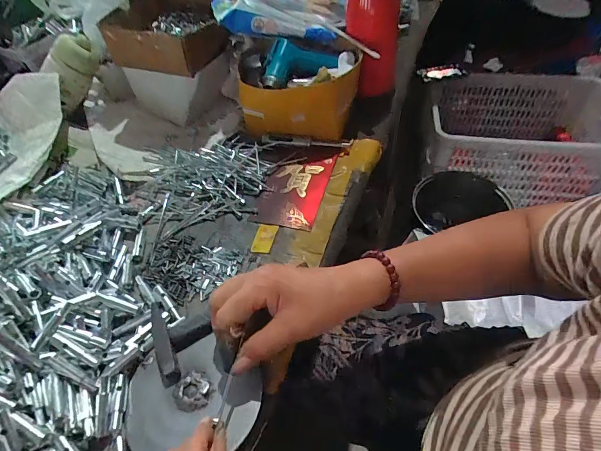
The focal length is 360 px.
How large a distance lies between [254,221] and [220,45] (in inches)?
12.15

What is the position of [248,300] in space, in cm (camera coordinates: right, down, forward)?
(-4.3, 6.1, 29.2)

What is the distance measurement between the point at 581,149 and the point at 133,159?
3.811 feet

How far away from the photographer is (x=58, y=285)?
386 millimetres

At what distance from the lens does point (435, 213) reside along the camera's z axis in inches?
50.47

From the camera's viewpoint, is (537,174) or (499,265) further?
(537,174)

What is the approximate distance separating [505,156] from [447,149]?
167mm

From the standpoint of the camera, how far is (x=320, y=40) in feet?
1.847

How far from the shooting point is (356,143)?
1.786ft

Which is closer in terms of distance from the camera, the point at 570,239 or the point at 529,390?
the point at 529,390

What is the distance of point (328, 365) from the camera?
425mm

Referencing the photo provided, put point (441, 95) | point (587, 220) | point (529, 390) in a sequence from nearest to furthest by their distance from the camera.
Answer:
point (529, 390), point (587, 220), point (441, 95)

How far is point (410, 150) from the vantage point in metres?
1.149

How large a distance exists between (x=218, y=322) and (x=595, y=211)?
320 millimetres

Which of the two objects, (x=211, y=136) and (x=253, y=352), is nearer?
(x=253, y=352)

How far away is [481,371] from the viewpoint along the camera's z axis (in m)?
0.397

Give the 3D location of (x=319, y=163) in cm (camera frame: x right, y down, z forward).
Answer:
(2.8, -9.1, 52.7)

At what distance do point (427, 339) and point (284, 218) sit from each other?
0.777 feet

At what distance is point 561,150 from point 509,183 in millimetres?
167

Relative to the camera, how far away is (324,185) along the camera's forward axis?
50.0cm

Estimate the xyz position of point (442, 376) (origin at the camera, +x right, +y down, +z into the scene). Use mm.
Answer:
(166, 176, 418)

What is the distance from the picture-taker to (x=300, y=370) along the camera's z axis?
0.419m

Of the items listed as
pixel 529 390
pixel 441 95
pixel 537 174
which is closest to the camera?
pixel 529 390
